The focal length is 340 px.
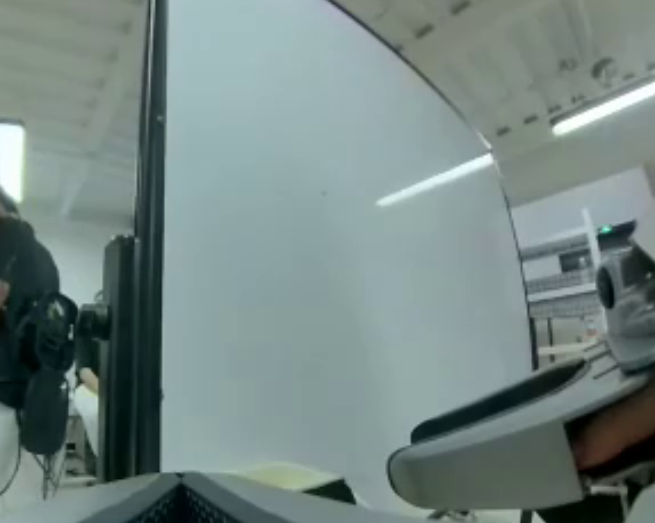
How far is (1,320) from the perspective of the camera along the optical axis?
0.743 meters

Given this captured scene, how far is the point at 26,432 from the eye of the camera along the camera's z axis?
652 mm

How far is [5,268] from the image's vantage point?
775 mm

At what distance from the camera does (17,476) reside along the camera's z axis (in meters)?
0.688

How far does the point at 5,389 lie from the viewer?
0.697 metres

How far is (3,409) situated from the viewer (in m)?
0.682
